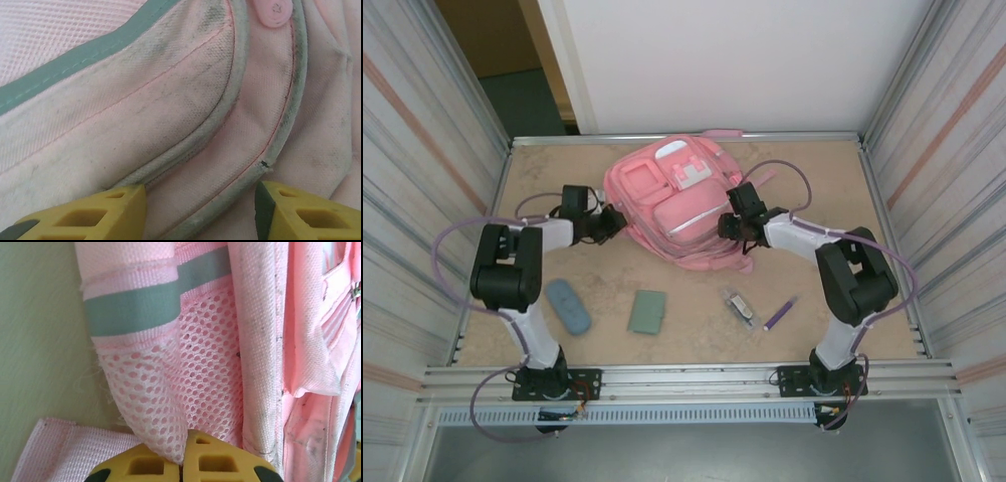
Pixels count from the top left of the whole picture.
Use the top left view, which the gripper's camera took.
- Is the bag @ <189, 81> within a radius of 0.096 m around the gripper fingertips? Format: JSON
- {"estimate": true}
